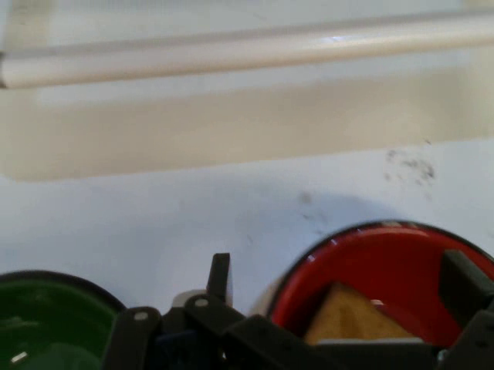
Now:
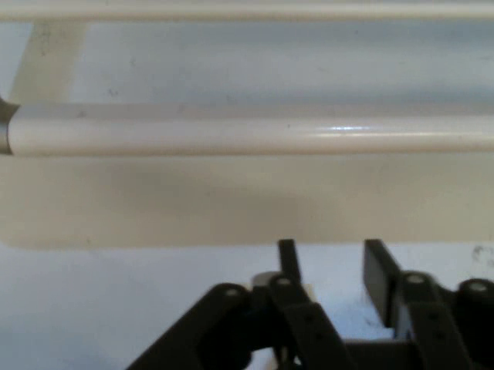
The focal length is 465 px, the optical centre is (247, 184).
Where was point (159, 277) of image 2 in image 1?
[136, 196]
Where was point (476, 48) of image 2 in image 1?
out of view
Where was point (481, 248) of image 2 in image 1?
[394, 152]
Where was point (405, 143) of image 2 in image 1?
[296, 55]
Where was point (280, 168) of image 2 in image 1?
[230, 102]
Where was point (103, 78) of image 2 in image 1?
[75, 39]
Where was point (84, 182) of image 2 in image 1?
[68, 126]
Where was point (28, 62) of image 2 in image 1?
[11, 31]
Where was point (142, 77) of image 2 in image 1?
[108, 35]
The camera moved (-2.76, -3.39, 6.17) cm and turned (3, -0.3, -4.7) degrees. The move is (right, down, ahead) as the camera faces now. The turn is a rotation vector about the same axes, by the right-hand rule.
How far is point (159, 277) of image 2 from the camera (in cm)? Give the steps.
Same point in image 1: (136, 196)
Lens distortion: small
Corrected for the turn = (136, 196) rotated by (-3, 0.3, 4.7) degrees = (137, 211)
Disparity in y = 211 − 277 = -66 px
Pixels from centre = 211 − 184 = 27 px
Depth = (focal length × move down − pixels from centre × move ahead) / disparity = (465 × (-3.39) − 27 × 6.17) / (-66) = (-1576.35 − 166.59) / (-66) = -1742.94 / (-66) = 26.4 cm
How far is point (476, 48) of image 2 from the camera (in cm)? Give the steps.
Same point in image 1: out of view, so can't triangulate
Depth by eye ≈ 32.7 cm
